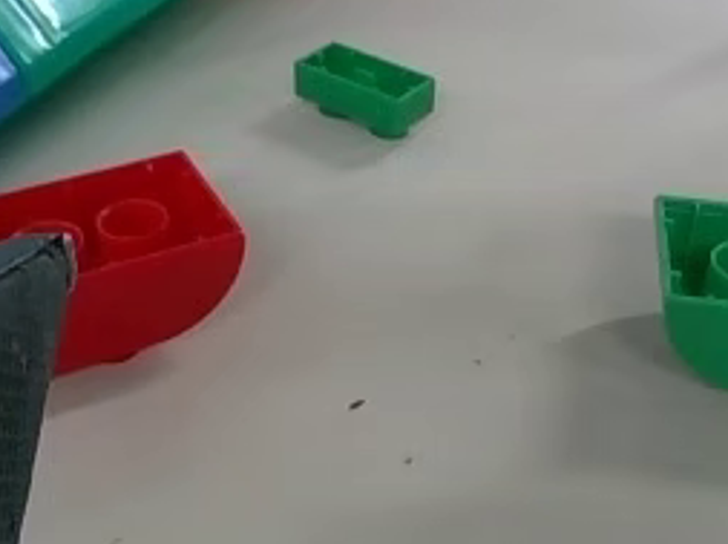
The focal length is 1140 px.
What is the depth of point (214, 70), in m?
0.30
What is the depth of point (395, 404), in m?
0.19
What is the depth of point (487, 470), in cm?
18.2
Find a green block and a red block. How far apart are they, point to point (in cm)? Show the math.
Green block: pixel (387, 96), depth ≈ 27.4 cm
Red block: pixel (156, 240), depth ≈ 19.6 cm
Gap in the image plane ≈ 5.2 cm
Depth gap = 27.4 - 19.6 = 7.8 cm
Straight-line distance = √(gap in the image plane² + depth gap²) = √(5.2² + 7.8²) = 9.4 cm
